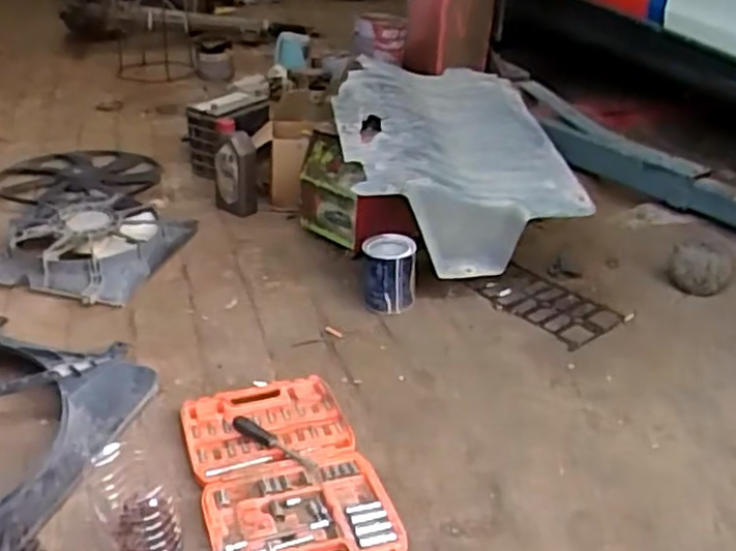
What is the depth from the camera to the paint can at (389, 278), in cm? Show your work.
Opposite edges: (389, 233), (389, 314)
True span across the view ≈ 16.5 cm
Span in the image = 314 - 233 = 81 px
Focal length ≈ 700 px
Depth = focal length * true span / span in the image = 700 * 16.5 / 81 = 142.6 cm
